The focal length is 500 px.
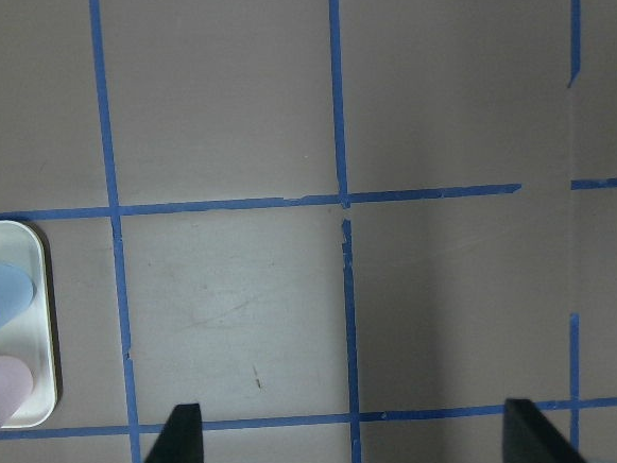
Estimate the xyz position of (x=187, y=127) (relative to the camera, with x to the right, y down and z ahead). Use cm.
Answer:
(-12.3, -10.5, 50.8)

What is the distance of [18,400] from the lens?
50.2 cm

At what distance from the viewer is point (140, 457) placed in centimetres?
54.8

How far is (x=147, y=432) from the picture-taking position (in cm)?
54.6

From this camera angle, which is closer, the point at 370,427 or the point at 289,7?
the point at 289,7

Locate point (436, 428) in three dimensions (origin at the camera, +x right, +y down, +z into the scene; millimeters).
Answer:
(141, 216, 542)

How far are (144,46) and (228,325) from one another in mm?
298

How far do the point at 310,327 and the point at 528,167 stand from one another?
0.927 feet

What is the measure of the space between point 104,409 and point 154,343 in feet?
0.307

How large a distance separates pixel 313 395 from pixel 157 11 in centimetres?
42.8

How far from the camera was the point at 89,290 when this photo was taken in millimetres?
529

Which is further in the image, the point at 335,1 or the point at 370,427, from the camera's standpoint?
the point at 370,427

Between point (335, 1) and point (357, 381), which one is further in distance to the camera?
point (357, 381)

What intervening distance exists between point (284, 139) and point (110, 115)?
177 millimetres

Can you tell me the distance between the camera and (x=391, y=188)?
514mm

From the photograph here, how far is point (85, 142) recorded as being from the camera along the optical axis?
51.0 cm

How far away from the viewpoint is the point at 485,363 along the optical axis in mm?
534

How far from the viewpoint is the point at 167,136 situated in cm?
50.9

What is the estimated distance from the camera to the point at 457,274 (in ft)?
1.717

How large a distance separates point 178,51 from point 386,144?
0.748 ft

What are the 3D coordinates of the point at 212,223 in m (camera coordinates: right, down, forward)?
(-0.099, -0.008, 0.519)
